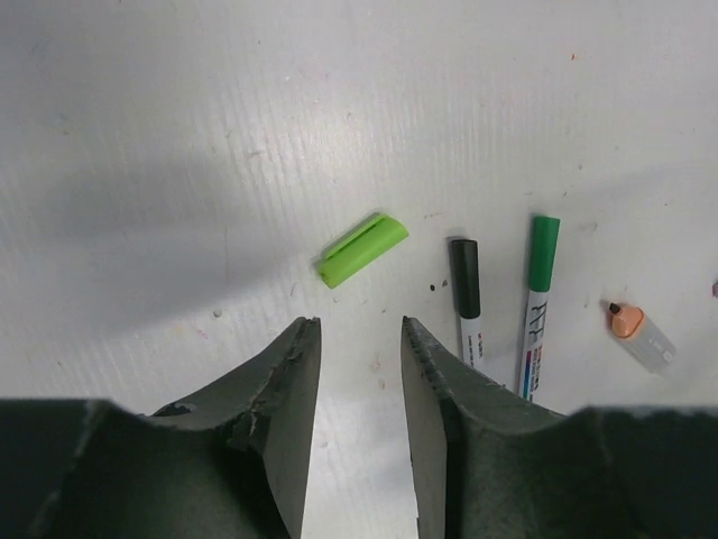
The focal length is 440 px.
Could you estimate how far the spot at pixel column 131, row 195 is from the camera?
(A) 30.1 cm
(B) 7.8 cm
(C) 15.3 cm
(C)
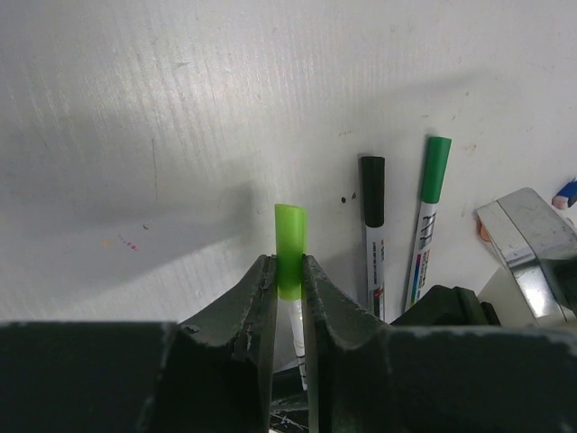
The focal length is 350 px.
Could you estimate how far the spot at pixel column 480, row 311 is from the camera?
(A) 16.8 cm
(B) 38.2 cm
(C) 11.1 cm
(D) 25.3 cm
(A)
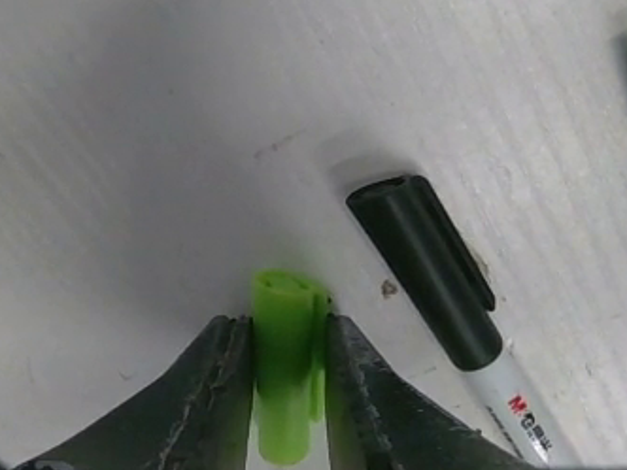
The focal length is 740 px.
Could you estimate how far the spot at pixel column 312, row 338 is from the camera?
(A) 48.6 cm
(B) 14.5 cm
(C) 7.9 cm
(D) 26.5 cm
(B)
